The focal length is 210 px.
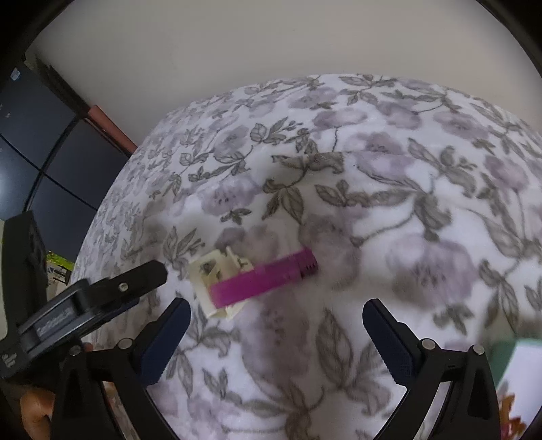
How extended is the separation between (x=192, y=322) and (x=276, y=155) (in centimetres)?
19.8

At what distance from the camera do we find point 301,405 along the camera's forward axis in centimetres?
11.4

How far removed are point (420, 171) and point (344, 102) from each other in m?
0.150

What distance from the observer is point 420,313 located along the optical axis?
0.357ft

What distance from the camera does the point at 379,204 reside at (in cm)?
15.1

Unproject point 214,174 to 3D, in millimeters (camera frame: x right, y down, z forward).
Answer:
(-81, -86, 261)

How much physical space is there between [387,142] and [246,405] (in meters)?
0.273

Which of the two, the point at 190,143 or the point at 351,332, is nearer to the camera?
the point at 351,332

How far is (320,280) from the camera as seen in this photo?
0.149 metres

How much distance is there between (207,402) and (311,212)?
0.198 metres

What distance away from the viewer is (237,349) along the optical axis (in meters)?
0.151

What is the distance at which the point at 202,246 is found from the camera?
211 mm

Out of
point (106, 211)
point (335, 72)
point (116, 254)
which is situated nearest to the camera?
point (335, 72)

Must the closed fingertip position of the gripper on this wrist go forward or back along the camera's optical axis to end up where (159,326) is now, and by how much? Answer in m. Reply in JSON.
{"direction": "back", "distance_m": 0.054}

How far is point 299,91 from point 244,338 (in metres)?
0.346

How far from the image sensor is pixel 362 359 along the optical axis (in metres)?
0.113

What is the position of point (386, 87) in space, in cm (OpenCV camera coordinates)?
(16.0, -21.6, 20.6)

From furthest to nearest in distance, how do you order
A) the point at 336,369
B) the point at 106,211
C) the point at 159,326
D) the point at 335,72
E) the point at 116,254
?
the point at 106,211
the point at 116,254
the point at 335,72
the point at 336,369
the point at 159,326

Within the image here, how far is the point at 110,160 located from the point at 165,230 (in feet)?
4.253

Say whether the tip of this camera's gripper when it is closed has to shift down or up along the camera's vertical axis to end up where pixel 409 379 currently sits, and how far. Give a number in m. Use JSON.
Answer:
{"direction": "down", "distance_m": 0.018}

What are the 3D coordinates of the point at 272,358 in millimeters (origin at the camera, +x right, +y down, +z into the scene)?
(-2, 90, 138)

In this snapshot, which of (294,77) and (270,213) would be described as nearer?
(270,213)

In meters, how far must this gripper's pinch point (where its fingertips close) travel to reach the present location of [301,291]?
0.030

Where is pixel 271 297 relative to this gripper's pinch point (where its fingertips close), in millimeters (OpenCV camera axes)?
(-4, 9, 30)

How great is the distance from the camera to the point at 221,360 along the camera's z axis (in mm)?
152

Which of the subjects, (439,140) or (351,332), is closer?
(351,332)

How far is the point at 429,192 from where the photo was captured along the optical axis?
0.439 feet
